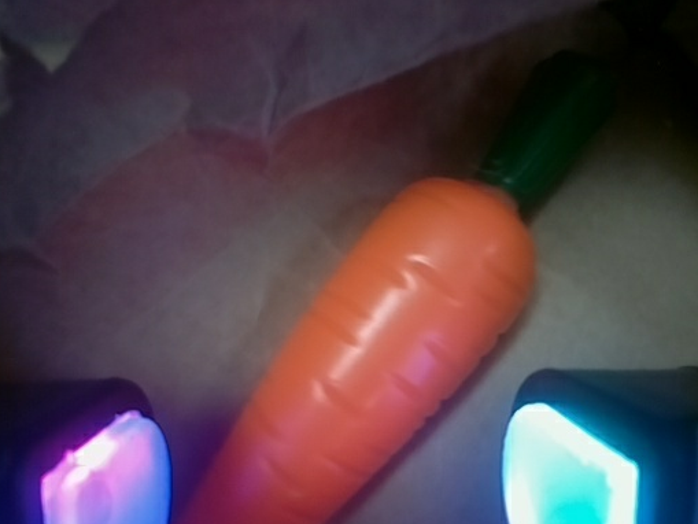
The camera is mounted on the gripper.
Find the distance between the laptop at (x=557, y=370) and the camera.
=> This image doesn't seem to have a laptop in it.
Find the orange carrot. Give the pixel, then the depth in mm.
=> (x=376, y=357), 74 millimetres
